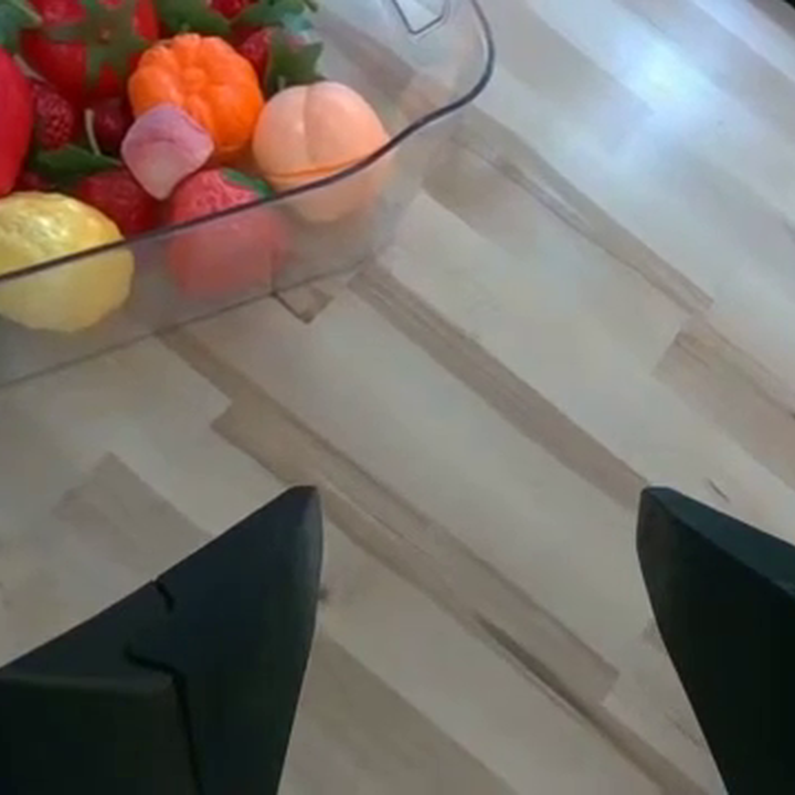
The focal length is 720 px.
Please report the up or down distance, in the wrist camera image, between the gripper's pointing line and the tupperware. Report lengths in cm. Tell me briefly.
8.8 cm up relative to the gripper axis.
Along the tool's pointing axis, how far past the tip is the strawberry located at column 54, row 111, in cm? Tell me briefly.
19.2 cm from the fingertips.
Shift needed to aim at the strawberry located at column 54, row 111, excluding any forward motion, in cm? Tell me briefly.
15.4 cm to the left and 6.2 cm up.
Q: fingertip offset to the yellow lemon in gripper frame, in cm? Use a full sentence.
Shift 14.2 cm to the left, 2.5 cm up and 14.0 cm forward.
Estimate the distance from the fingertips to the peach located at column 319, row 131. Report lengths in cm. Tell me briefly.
Approximately 20.8 cm.
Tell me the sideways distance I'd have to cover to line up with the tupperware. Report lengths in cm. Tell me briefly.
That's 3.6 cm to the left.
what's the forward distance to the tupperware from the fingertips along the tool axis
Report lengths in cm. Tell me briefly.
About 29.2 cm, forward only.
